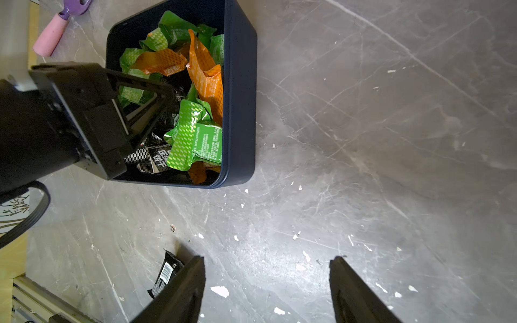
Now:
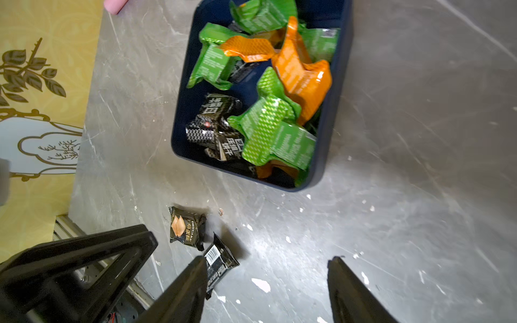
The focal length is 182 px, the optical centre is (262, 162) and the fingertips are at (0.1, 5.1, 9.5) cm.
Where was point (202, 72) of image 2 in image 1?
[126, 95]
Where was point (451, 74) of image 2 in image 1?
[337, 52]
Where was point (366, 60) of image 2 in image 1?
[271, 54]
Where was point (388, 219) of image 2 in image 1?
[315, 194]
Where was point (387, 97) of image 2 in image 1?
[293, 83]
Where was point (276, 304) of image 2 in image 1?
[236, 307]
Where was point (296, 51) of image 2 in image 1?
[198, 61]
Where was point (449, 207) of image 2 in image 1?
[359, 169]
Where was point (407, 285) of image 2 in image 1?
[341, 252]
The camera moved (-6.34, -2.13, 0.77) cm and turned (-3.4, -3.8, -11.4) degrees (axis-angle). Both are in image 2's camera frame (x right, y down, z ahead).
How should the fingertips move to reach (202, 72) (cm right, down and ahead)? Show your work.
Match in image 1: (126, 95)
Lens distortion: small
Without the rotation = (126, 95) rotated by (3.4, 3.8, 11.4) degrees = (157, 61)
Parallax in x = 157 - 202 = -45 px
Pixels from centre = 157 - 262 = -105 px
Depth = (focal length * move right - pixels from centre * move ahead) / parallax = (182 * (-6.34) - (-105) * 0.77) / (-45) = (-1153.88 - (-80.85)) / (-45) = -1073.03 / (-45) = 23.8 cm
Right of the camera ≈ -7.9 cm
Down from the camera ≈ -11.0 cm
Offset = (right, down, depth) - fingertips = (-7.9, -11.0, 23.8) - (0.1, 5.1, 9.5) = (-8.0, -16.1, 14.3) cm
Between the fingers? no
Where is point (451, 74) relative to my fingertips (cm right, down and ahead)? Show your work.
Match in image 1: (337, 52)
Lens distortion: small
Without the rotation = (337, 52) rotated by (3.4, 3.8, 11.4) degrees = (378, 52)
Parallax in x = 378 - 451 = -73 px
Pixels from centre = 378 - 262 = 116 px
Depth = (focal length * move right - pixels from centre * move ahead) / parallax = (182 * (-6.34) - 116 * 0.77) / (-73) = (-1153.88 - 89.32) / (-73) = -1243.2 / (-73) = 17.0 cm
Right of the camera ≈ 17.7 cm
Down from the camera ≈ -7.7 cm
Offset = (right, down, depth) - fingertips = (17.7, -7.7, 17.0) - (0.1, 5.1, 9.5) = (17.6, -12.8, 7.5) cm
Between the fingers? no
